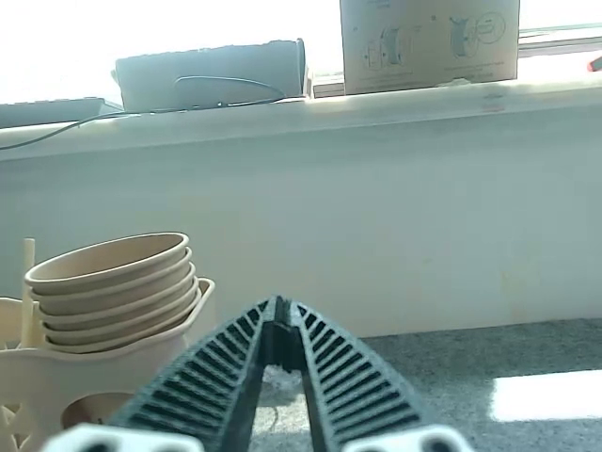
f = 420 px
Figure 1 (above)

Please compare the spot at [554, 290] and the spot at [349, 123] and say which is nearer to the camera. The spot at [349, 123]
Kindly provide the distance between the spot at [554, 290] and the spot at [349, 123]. 308 millimeters
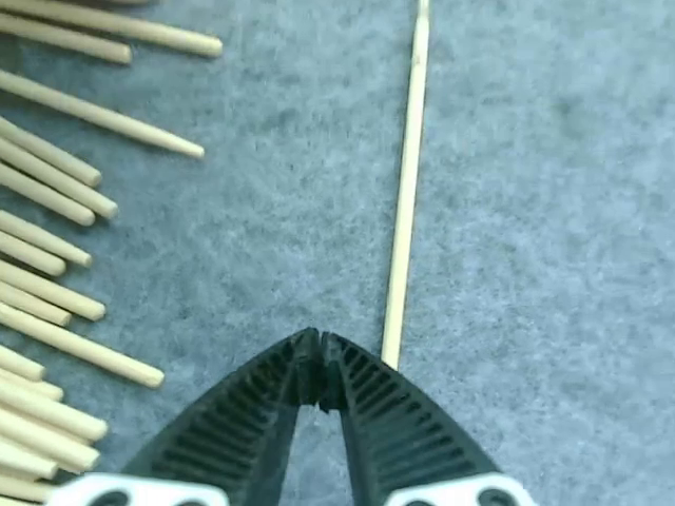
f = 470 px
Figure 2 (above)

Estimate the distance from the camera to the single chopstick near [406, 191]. 168 millimeters
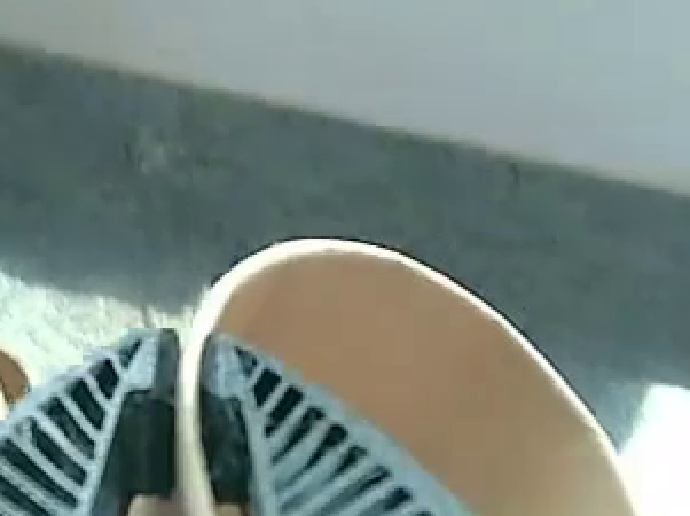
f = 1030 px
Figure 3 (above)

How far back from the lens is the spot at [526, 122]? 480 millimeters
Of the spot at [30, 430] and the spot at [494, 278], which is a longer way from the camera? The spot at [494, 278]
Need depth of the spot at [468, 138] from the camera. 493 millimeters
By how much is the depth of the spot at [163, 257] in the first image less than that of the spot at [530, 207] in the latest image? 289 millimeters
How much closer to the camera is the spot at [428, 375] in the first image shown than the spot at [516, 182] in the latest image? 73 millimeters
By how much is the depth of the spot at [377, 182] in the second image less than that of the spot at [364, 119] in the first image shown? 252 millimeters
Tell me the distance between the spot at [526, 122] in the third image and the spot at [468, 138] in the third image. 28 millimeters
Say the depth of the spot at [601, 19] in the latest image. 425 millimeters
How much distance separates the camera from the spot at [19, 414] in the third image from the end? 194 millimeters
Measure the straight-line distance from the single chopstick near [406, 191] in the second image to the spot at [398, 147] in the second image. 19 millimeters
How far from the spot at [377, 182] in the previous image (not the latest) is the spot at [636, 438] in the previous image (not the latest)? 125 millimeters
